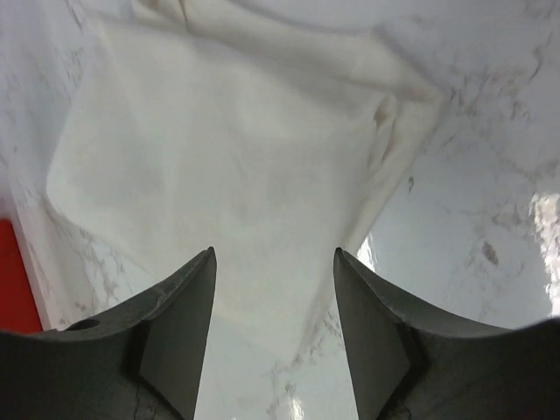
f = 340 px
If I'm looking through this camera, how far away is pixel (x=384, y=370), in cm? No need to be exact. It's 8 centimetres away.
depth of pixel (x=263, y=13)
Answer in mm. Around 226 millimetres.
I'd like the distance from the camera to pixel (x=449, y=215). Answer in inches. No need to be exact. It's roughly 7 inches from the lens.
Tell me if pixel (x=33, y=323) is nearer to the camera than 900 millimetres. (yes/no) yes
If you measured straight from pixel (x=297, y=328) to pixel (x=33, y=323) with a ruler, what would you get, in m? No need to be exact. It comes to 0.49 metres.
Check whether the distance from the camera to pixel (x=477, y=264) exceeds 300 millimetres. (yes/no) no
